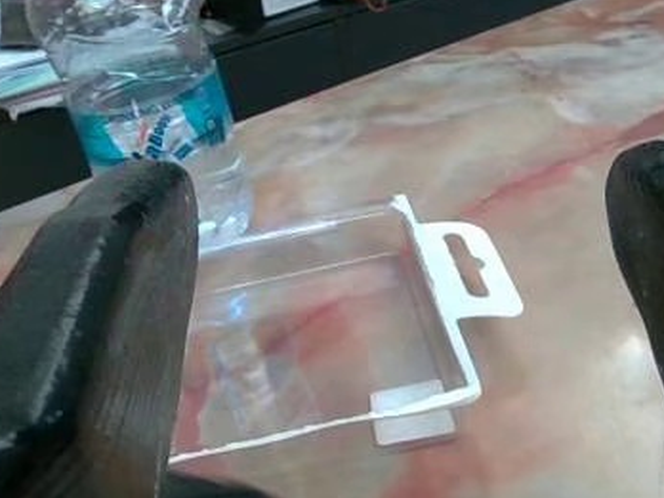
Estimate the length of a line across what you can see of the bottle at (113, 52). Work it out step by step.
Physical span ≈ 4.8 cm
Edge pixels: (53, 67), (203, 30)
Apparent span = √((203 − 53)² + (67 − 30)²) = 154 px
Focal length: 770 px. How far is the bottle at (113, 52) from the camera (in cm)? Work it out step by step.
Depth = focal length × physical span ÷ apparent span = 770 × 4.8 ÷ 154 = 24.0 cm
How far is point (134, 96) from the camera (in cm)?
23.7
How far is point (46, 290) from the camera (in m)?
0.06
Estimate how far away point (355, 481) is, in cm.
18.3
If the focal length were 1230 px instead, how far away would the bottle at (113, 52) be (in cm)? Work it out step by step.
Depth = focal length × physical span ÷ apparent span = 1230 × 4.8 ÷ 154 = 38.3 cm
